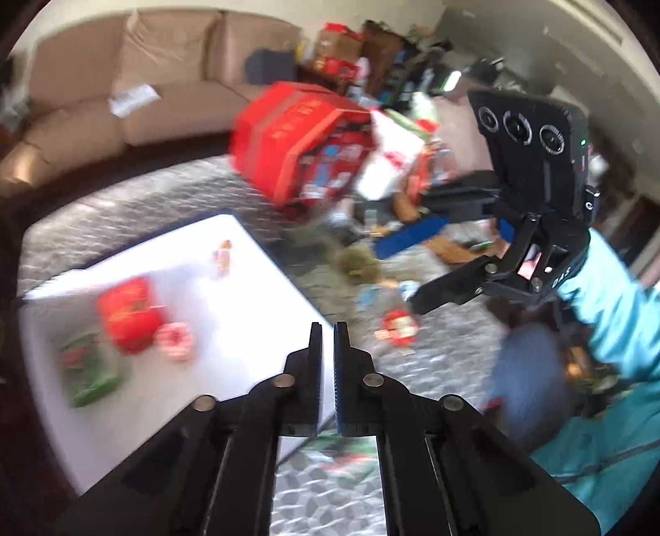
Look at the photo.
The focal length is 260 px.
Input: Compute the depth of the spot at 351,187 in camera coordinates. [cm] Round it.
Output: Close to 57 centimeters.
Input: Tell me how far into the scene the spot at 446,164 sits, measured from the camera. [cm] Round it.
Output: I'd estimate 77 centimeters.
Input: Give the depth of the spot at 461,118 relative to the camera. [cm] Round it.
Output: It's roughly 121 centimeters from the lens.
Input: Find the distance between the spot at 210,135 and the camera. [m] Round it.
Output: Close to 0.91 meters.
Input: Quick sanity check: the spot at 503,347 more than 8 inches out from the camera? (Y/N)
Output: Y
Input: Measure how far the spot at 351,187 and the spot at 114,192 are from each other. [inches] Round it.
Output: It comes to 22 inches.
